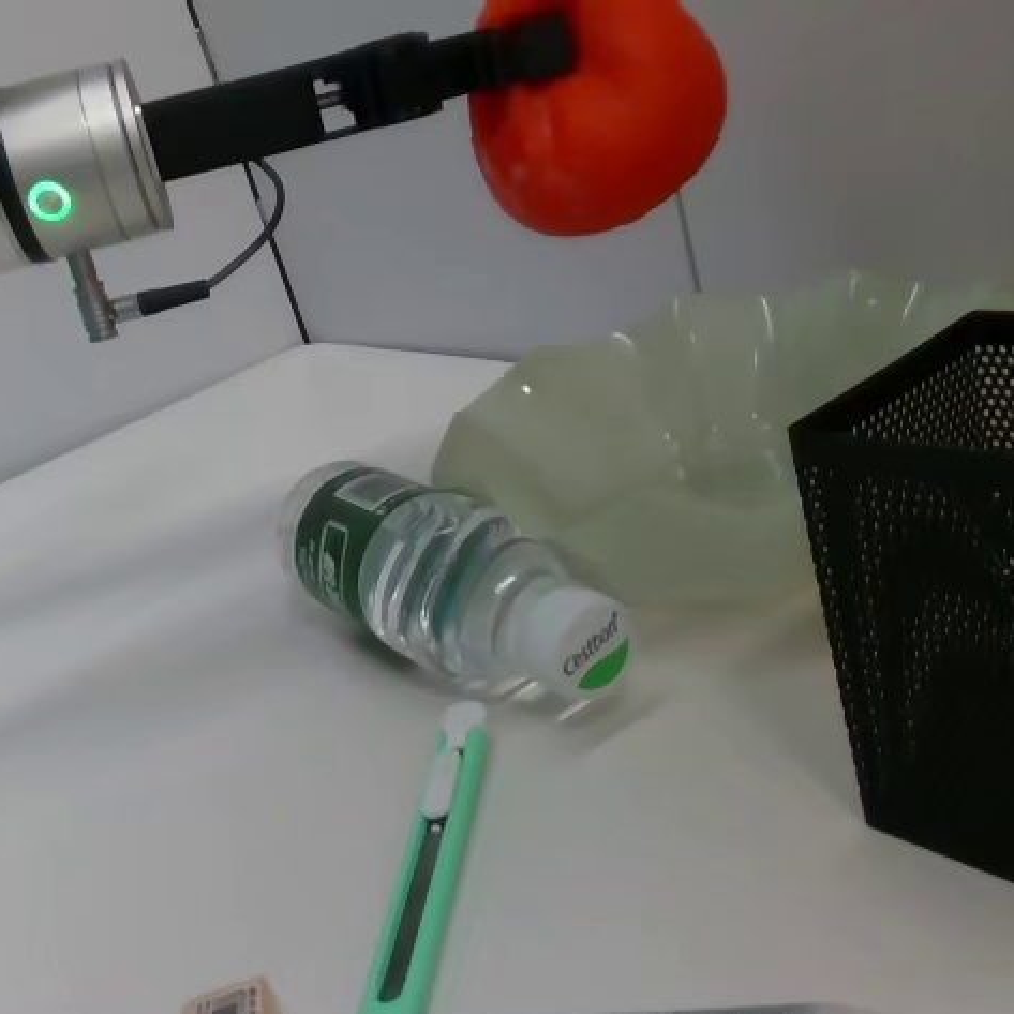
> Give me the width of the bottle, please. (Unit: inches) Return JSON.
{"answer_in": 2.2}
